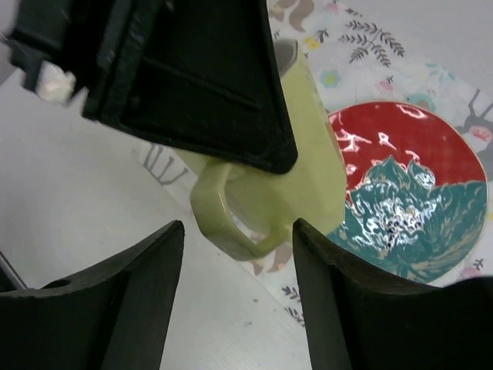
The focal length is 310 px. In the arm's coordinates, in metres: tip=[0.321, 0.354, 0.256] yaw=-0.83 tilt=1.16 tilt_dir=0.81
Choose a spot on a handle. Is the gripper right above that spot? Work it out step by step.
Handle: at (229, 225)
Going straight down, the gripper lands at: (237, 226)
Gap right in the picture: about 0.003 m
Gap up in the picture: about -0.004 m
Picture right, in the arm's axes = (cos(yaw), sin(yaw)) = (cos(-0.83), sin(-0.83)) = (0.675, -0.738)
Picture up, in the arm's axes = (-sin(yaw), cos(yaw)) = (0.738, 0.675)
Move = gap right * picture right + gap up * picture up = 0.003 * (0.675, -0.738) + (-0.004) * (0.738, 0.675) = (-0.001, -0.005) m
New position = tip + move = (0.321, 0.354) + (-0.001, -0.005) = (0.320, 0.349) m
Distance to move = sqrt((-0.001)^2 + (-0.005)^2) = 0.005 m
Lined up (within 0.02 m)? 0.005 < 0.02, so yes
